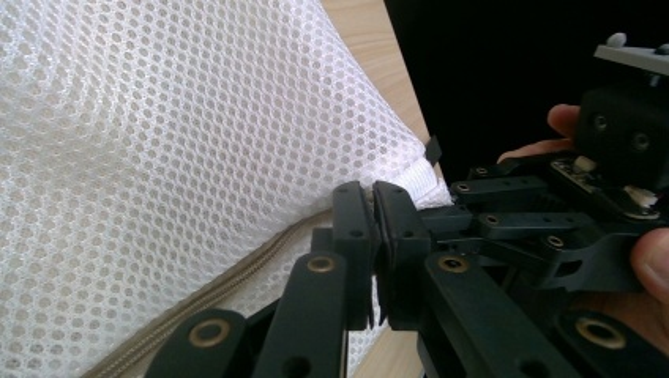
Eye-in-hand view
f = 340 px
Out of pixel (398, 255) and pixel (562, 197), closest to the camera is pixel (398, 255).
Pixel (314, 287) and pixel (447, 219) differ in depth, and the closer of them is pixel (314, 287).
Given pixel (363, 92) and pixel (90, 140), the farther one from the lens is pixel (363, 92).
